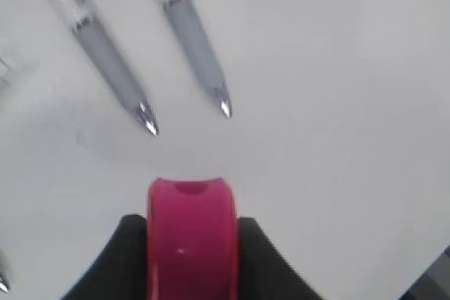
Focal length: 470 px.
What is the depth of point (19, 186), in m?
0.211
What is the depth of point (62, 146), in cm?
21.0
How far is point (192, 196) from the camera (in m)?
0.108
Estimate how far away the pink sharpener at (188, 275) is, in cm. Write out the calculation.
Real span ≈ 1.9 cm
Opposite edges: (149, 276), (238, 275)
Span in the image = sqrt((238 - 149)^2 + (276 - 275)^2) = 89 px
Distance from the camera = focal length * real span / span in the image = 470 * 1.9 / 89 = 10.0 cm
